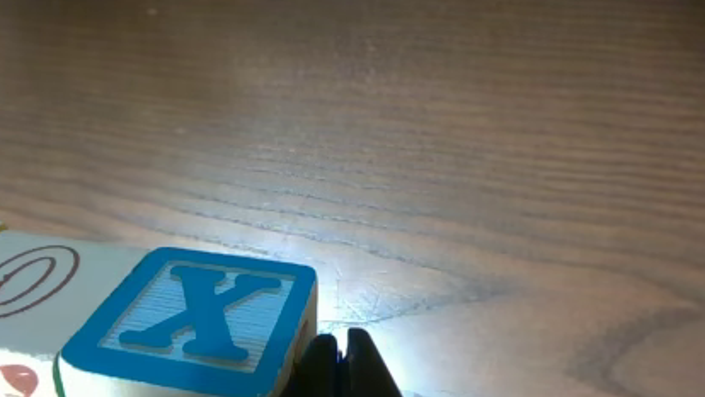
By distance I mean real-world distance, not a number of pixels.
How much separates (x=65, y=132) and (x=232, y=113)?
3.46 inches

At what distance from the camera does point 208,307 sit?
0.090 m

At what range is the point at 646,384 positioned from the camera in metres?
0.259

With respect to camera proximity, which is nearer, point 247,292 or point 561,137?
point 247,292

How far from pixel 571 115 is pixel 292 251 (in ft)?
0.464

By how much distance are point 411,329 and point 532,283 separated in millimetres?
59

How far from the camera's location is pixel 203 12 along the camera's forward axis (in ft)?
0.836

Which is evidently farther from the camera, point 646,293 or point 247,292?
point 646,293

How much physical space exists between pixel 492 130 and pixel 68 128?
20.6cm

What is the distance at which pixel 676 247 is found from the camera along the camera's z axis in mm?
249

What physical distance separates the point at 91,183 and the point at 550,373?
0.788 ft

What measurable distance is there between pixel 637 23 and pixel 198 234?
0.221 meters

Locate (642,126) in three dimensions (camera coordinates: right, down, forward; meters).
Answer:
(0.126, -0.031, 0.244)

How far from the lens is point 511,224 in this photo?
0.255 m

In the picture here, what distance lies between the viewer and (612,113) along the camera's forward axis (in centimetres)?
24.4

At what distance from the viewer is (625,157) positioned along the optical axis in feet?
0.807

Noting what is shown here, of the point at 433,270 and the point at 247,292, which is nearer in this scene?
the point at 247,292

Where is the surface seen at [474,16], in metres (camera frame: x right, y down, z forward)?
(0.054, -0.081, 0.244)

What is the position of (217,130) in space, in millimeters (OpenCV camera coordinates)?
(-65, -33, 262)

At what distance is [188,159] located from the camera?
0.265 metres

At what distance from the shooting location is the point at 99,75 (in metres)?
0.264
